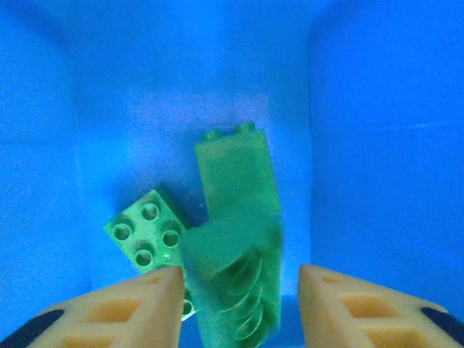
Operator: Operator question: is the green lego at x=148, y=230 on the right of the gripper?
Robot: no
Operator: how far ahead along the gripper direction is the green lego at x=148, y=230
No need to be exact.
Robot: about 4 cm
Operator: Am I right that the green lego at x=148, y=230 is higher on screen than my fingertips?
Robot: yes
